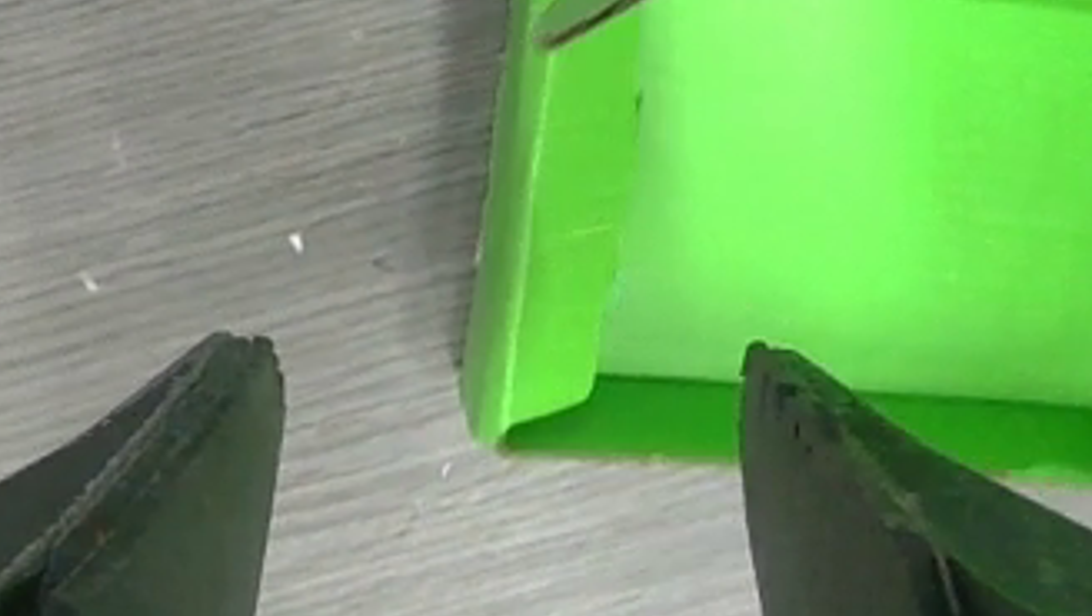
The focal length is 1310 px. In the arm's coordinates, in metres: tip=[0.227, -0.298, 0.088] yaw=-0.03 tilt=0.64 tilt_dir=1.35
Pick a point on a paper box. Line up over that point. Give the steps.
Paper box: pixel (950, 144)
Going straight down, the gripper lands at: (448, 209)
Error right in the picture ≈ 0.088 m
Error up in the picture ≈ 0.010 m
Picture right, in the arm's axes = (cos(yaw), sin(yaw)) = (cos(-0.03), sin(-0.03)) = (1.000, -0.030)
Picture up, in the arm's axes = (-sin(yaw), cos(yaw)) = (0.030, 1.000)
Move = error right × picture right + error up × picture up = 0.088 × (1.000, -0.030) + 0.010 × (0.030, 1.000) = (0.088, 0.007) m
Target = tip + move = (0.227, -0.298) + (0.088, 0.007) = (0.315, -0.291) m
Distance to move = √(0.088² + 0.007²) = 0.088 m
Already lined up (within 0.02 m)? 0.088 ≥ 0.02, so no
